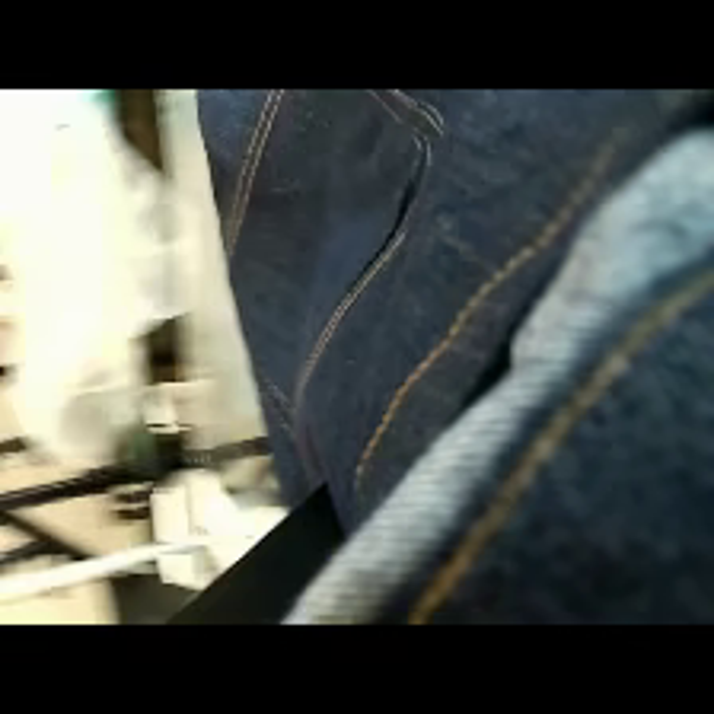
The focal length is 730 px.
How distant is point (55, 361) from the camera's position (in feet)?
3.068

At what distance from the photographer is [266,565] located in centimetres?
12.1
